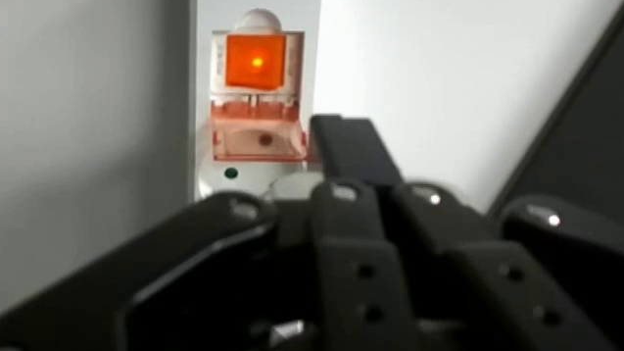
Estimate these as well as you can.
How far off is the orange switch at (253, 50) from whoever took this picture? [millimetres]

Looks like 269 millimetres.

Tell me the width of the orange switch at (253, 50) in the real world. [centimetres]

About 2 centimetres, judging by the image.

